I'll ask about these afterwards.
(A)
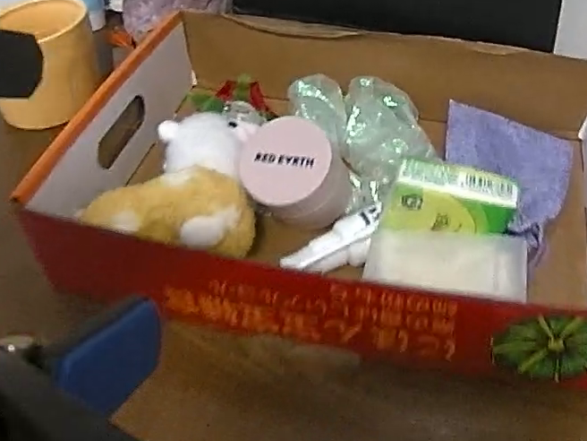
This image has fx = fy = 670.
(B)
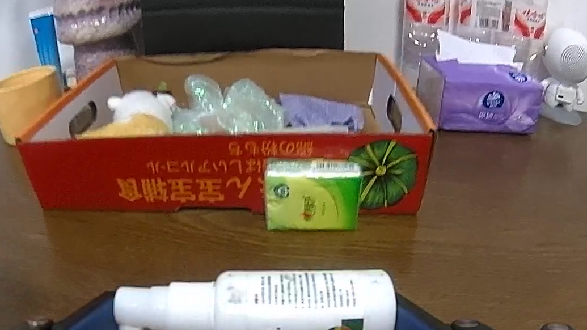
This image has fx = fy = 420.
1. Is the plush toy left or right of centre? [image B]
Left.
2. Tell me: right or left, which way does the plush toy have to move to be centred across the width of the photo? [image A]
Right.
